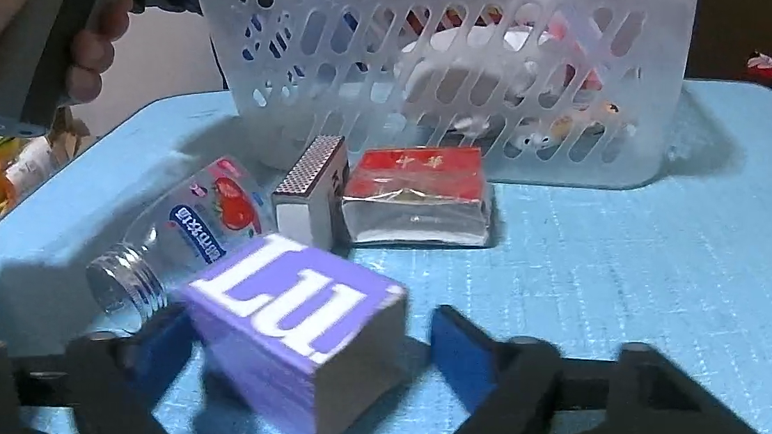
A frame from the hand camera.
Which has fewer pixel columns between it and the image's left edge: the red packet at [429, 197] or the bottle at [216, 210]?
A: the bottle B: the red packet
A
With x increasing toward the image's left edge, which of the red packet at [429, 197] or the bottle at [216, 210] has the smaller x?
A: the red packet B: the bottle
A
